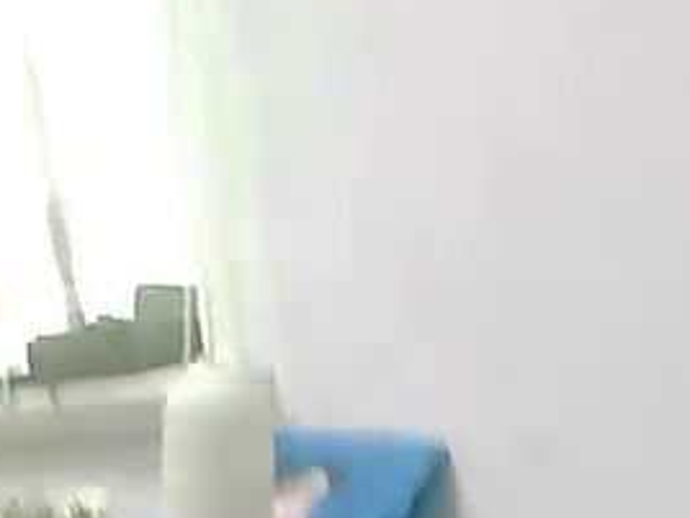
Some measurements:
Which is farther out, pixel (310, 470) or pixel (166, 354)?
pixel (166, 354)
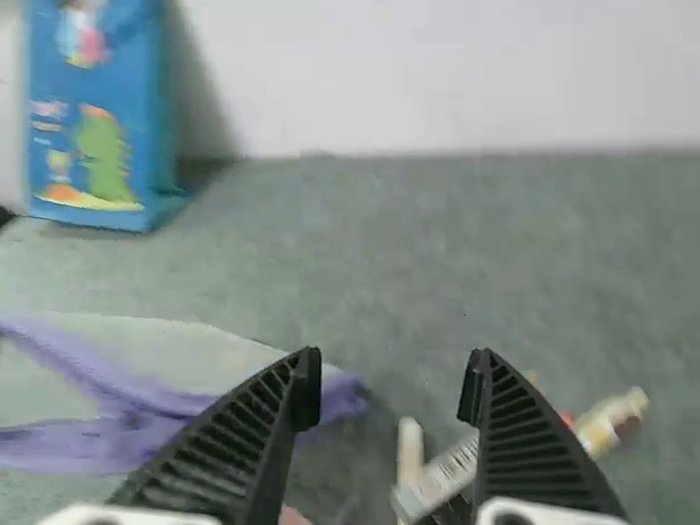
Which is farther out, pixel (664, 199) or pixel (255, 251)?
pixel (255, 251)
